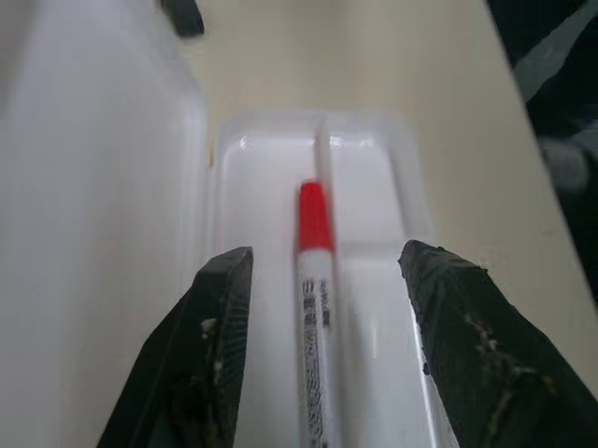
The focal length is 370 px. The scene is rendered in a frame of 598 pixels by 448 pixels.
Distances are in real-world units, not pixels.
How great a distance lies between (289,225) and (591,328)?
0.140 metres

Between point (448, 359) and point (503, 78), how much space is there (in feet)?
0.634

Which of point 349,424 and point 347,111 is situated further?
point 347,111

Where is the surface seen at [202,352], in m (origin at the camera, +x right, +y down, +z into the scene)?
(-0.016, 0.021, 0.062)

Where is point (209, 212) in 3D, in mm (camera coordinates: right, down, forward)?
(-38, -6, 160)

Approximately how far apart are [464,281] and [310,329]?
2.86 inches

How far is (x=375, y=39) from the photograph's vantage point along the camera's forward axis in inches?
8.22

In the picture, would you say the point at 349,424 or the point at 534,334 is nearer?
the point at 534,334

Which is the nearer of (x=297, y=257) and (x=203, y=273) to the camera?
(x=203, y=273)

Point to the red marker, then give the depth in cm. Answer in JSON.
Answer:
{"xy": [314, 280], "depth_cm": 14.1}

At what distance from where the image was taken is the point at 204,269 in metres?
0.081

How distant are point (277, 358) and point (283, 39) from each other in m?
0.167

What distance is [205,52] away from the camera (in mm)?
193

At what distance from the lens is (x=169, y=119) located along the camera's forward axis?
17.5 centimetres

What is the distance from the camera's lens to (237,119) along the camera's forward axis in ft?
0.587

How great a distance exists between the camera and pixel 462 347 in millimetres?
68

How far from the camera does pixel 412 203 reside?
0.168 metres

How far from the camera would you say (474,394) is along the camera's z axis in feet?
0.216
